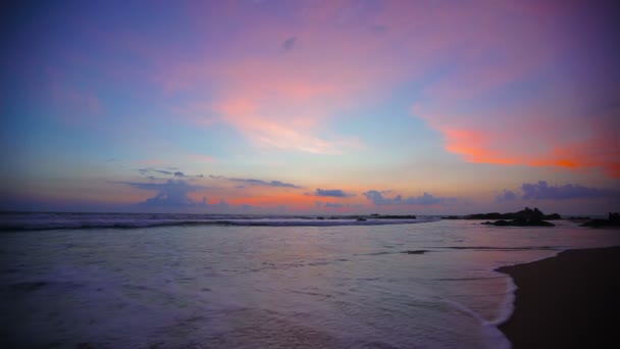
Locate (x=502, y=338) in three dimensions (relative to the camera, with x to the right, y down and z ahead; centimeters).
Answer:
(229, 195, 376)

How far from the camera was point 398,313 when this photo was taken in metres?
4.66

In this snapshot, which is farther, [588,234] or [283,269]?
[588,234]

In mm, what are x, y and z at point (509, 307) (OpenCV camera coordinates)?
(3140, 2096, 4961)

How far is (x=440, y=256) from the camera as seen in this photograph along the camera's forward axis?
10.8 metres

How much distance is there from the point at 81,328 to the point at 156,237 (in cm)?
1451

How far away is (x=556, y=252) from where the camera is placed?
471 inches

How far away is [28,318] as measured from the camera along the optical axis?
4430 mm

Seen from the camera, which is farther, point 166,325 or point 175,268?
point 175,268

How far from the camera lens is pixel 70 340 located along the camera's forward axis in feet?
12.1

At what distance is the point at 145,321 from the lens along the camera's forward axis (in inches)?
169

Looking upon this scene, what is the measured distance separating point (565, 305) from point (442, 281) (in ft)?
7.50

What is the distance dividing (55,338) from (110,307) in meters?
1.21

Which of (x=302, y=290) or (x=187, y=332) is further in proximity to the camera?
(x=302, y=290)

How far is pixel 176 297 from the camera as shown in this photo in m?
5.54

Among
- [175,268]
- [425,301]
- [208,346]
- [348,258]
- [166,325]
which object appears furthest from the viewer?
[348,258]

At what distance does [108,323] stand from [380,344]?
3571 mm

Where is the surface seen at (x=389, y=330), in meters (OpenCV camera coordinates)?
(1.00, 1.98, 4.00)

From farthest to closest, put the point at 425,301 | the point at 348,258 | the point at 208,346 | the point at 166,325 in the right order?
the point at 348,258 → the point at 425,301 → the point at 166,325 → the point at 208,346

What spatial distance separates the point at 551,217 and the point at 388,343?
93.3 metres

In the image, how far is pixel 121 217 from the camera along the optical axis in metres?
43.5

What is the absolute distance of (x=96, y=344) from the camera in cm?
360

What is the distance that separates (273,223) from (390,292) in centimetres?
3336
